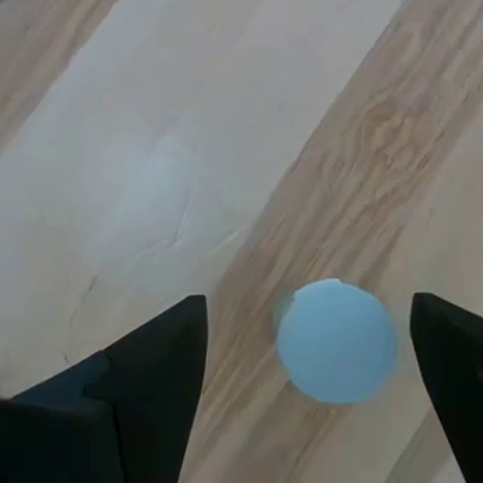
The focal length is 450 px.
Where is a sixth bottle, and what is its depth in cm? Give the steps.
Pixel: (338, 339)
Edge pixels: (277, 335), (398, 346)
Size in the image = √((398 - 277)² + (346 - 335)²) = 121 px
Real size ≈ 2.9 cm
Depth = focal length × real size / size in the image = 450 × 2.9 / 121 = 10.8 cm
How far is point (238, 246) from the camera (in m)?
0.162
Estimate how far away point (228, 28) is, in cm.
16.5
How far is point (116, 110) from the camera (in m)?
0.162
